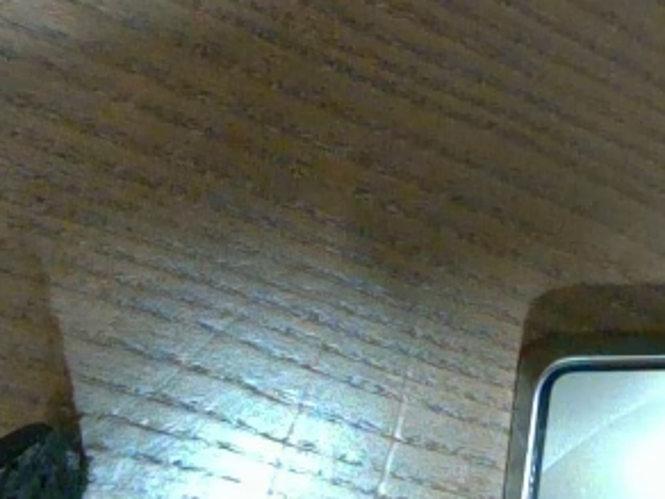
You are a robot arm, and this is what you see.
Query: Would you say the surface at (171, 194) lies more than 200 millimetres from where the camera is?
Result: No.
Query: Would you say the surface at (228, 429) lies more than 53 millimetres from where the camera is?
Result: Yes.
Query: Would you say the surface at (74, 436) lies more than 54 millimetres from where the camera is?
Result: Yes.
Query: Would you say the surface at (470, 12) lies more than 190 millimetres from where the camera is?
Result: No.
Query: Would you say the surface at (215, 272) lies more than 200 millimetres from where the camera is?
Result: No.
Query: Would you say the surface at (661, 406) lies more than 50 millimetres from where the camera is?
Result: Yes.
